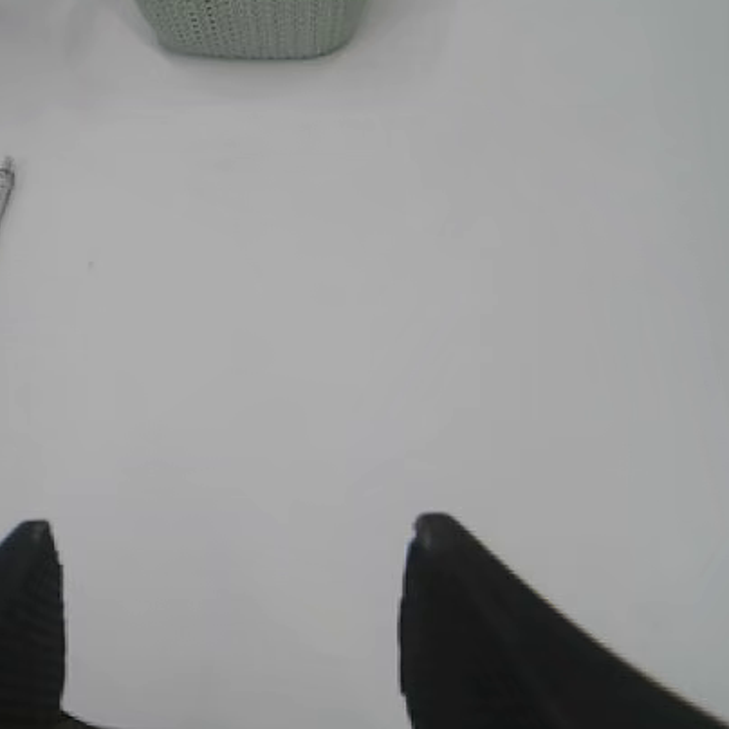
how far forward along the approach axis is the pen holder at (221, 8) relative to the finger tips
Report lengths in centimeters. A rough figure will do. Digits only.

42

Is the arm lined up on the pen holder at (221, 8), give or take 3 cm? (yes/no)

No.

